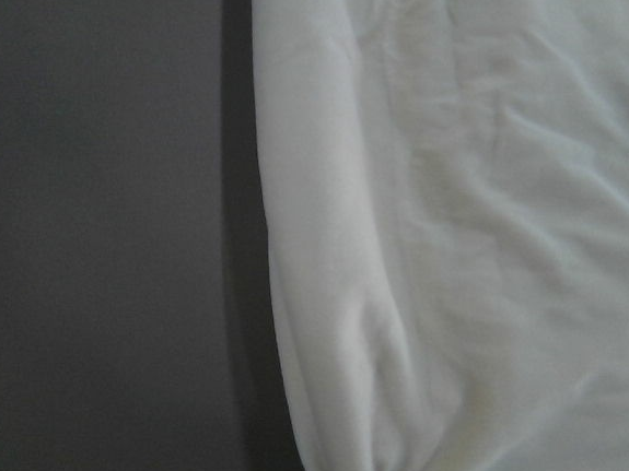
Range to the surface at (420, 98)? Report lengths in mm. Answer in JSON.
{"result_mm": 180}
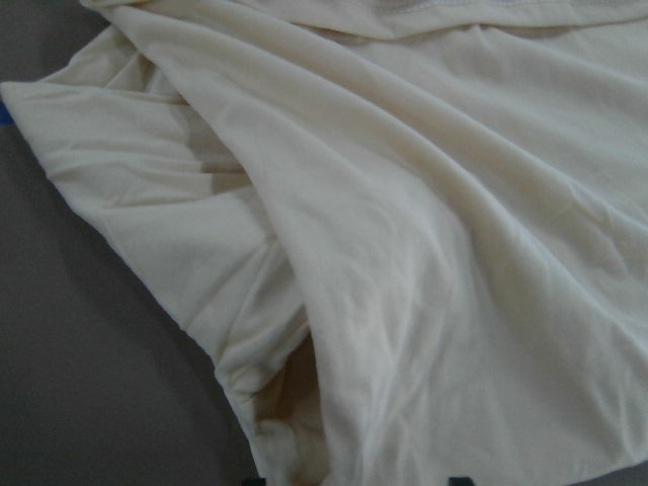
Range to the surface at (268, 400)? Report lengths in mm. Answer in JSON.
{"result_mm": 168}
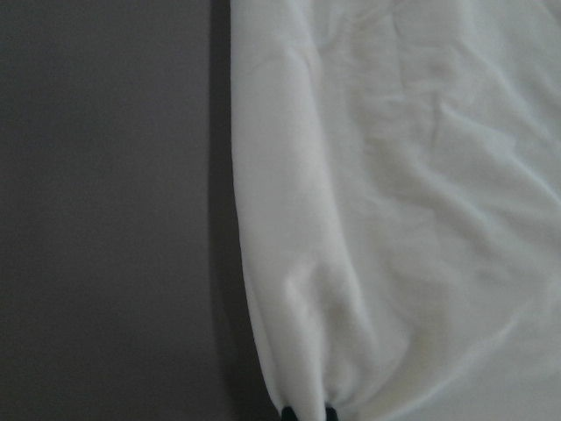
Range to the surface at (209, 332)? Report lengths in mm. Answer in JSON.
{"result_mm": 153}
